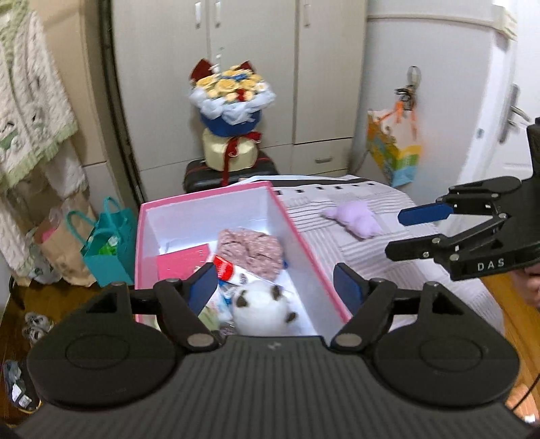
The real-world distance between the spot at pixel (210, 35) and the spot at pixel (152, 282) is approximately 34 in.
Of the two, the white plush at (260, 310) and the red-and-white toothpaste tube at (224, 268), the one nearest the camera is the white plush.
Looking at the dark suitcase at (202, 176) and the spot at pixel (368, 106), what sits nearer the lens is the dark suitcase at (202, 176).
Along the depth axis, the flower bouquet at (231, 118) lies beyond the pink box at (286, 222) by 14 in.
The pinkish cloth at (249, 248) sits 14 in from the camera.
The camera is separated from the lilac plush at (354, 220) by 18 in.
